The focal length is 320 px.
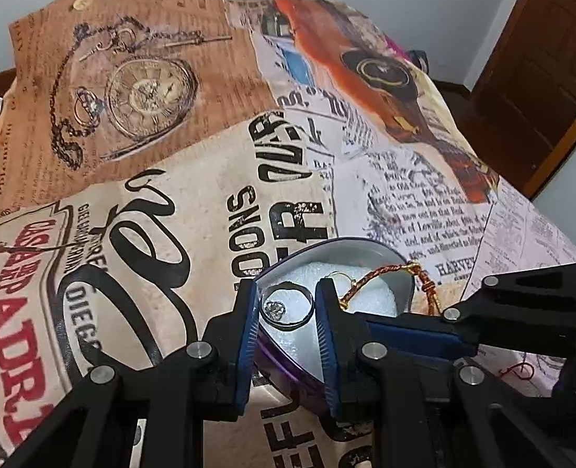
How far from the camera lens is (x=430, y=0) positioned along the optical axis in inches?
48.79

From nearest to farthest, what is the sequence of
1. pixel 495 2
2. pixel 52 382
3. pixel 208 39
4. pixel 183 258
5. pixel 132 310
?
pixel 52 382, pixel 132 310, pixel 183 258, pixel 208 39, pixel 495 2

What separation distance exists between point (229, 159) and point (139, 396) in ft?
0.696

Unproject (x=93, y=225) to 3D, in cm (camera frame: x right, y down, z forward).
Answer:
(-17.0, -0.4, 24.4)

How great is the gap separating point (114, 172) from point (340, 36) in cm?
50.2

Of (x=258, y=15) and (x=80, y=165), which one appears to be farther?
(x=258, y=15)

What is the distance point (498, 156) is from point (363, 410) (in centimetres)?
191.6

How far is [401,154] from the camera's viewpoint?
0.941ft

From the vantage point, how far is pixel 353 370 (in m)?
0.077

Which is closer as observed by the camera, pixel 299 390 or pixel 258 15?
pixel 299 390

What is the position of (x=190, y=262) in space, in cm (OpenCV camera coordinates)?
(-6.4, 2.0, 20.7)

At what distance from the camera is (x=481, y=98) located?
1.723 metres

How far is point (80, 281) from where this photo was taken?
15.9 centimetres

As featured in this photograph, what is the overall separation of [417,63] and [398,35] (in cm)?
25.8

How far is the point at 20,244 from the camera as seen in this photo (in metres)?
0.205

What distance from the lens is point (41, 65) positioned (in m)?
0.305

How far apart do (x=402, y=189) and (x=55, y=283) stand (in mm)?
267

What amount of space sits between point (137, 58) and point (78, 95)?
101mm

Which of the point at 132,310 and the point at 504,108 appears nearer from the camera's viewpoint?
the point at 132,310

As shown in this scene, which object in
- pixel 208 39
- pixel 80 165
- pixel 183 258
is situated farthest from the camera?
pixel 208 39

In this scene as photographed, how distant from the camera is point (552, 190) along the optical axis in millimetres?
928

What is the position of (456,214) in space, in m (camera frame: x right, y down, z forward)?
(0.151, -0.015, 0.259)

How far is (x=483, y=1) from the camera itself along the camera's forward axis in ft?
4.155
